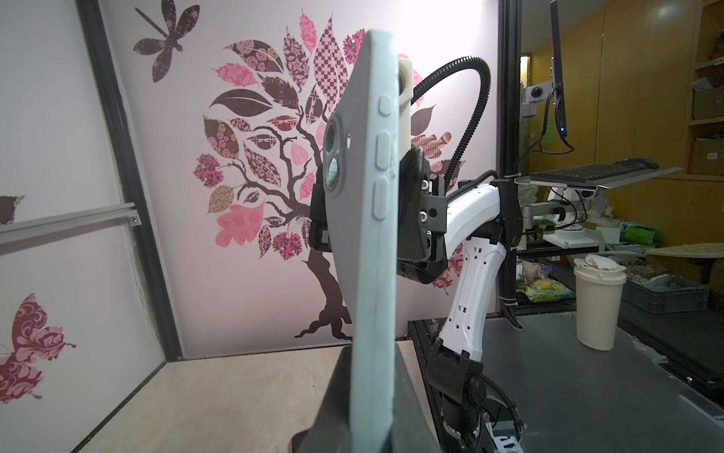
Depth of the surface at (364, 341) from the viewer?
0.063 m
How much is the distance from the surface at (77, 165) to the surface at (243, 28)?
0.492 m
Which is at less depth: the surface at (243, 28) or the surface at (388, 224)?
the surface at (388, 224)
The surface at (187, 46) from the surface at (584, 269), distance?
1.102 m
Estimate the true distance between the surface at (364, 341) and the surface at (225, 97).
0.785 m
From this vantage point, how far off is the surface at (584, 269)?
0.585 m
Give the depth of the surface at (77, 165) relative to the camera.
0.585 m
